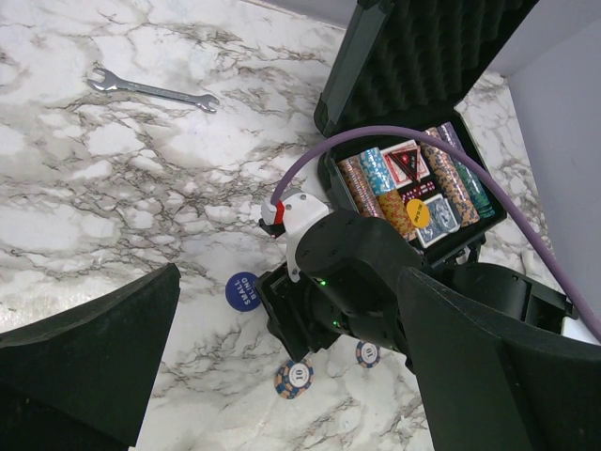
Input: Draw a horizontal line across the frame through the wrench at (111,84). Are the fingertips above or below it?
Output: The fingertips appear below the wrench at (111,84) in the frame.
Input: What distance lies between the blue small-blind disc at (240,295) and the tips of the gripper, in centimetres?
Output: About 30.5 centimetres straight-line.
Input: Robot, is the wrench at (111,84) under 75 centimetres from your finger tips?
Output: Yep
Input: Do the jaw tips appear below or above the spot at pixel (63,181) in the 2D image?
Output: In the 2D image, the jaw tips are below the spot at pixel (63,181).
